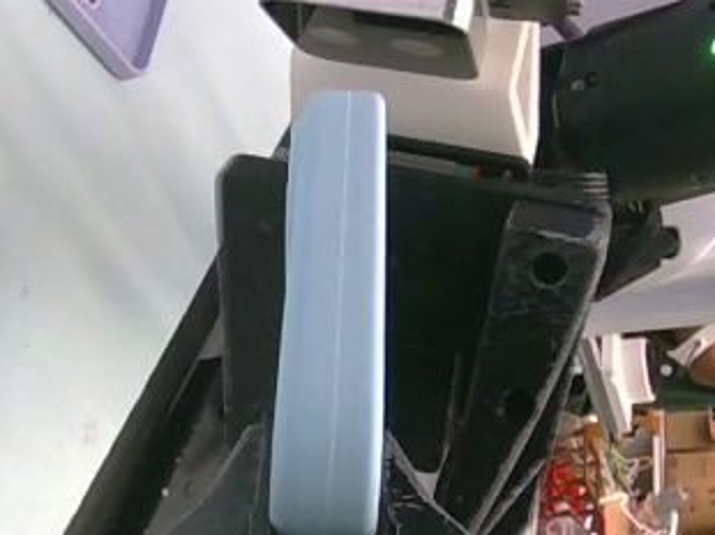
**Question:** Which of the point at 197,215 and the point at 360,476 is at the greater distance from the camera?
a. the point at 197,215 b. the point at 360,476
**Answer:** a

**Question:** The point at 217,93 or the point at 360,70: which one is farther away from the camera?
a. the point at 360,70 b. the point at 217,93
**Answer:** b

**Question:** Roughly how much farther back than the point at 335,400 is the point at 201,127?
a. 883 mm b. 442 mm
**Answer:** b

